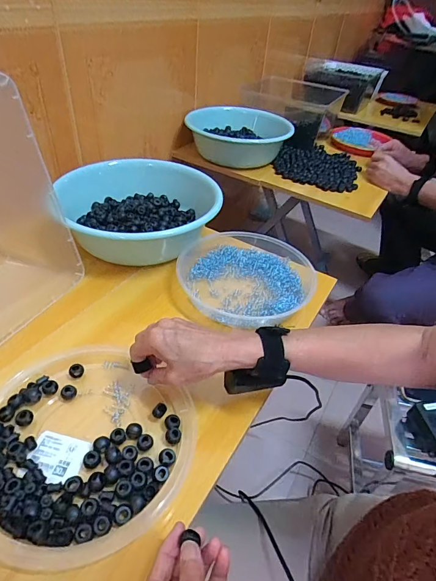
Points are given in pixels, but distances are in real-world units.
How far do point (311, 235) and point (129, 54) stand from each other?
99.6cm

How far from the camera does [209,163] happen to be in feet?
3.256

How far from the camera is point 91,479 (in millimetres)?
355

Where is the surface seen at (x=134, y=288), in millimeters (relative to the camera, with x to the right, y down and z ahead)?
(-140, -4, 597)

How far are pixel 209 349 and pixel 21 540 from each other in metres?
0.235

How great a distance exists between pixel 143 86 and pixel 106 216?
563 millimetres

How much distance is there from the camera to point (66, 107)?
0.702 meters

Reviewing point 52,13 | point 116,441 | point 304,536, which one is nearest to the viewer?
point 116,441

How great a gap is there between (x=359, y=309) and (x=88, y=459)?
70.0 cm

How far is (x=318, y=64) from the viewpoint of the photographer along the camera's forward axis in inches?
62.39

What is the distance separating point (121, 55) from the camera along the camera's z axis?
89.6 cm

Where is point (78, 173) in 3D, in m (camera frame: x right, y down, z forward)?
(-0.271, -0.227, 0.697)

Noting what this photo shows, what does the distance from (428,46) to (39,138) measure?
1.923 meters

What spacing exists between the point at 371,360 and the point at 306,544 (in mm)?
260

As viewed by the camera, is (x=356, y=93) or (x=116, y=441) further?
(x=356, y=93)

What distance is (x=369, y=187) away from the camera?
3.098 ft

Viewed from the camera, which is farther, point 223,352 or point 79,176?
point 79,176

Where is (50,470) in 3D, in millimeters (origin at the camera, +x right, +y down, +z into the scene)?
(-173, 186, 370)

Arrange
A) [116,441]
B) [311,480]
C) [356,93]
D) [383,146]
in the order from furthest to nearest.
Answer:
1. [356,93]
2. [383,146]
3. [311,480]
4. [116,441]

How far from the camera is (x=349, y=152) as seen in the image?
1.129 metres

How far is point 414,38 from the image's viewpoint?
1.789 m

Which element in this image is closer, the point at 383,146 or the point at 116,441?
the point at 116,441

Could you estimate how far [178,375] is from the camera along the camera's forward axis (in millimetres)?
382
